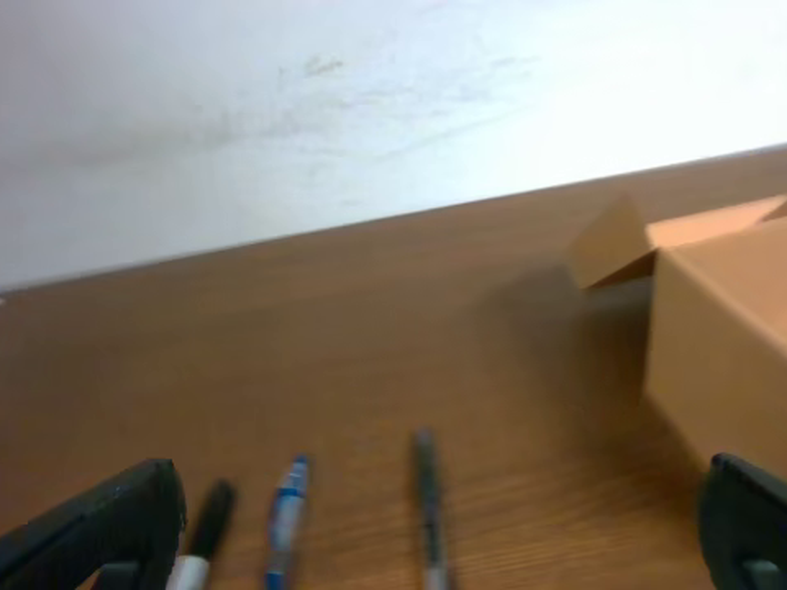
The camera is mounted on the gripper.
### Should the blue pen at pixel (286, 515) go left or right, in this view, to end up in line with the gripper?
Right

### Hey, is the grey pen at pixel (427, 458) off to the left of your fingertips? Answer yes or no.
Yes

### Would going 300 mm forward take the gripper's fingertips beyond the grey pen at pixel (427, 458)? Answer yes or no.
Yes

### What's the vertical direction in the image for the gripper to approach the blue pen at pixel (286, 515)?
Down

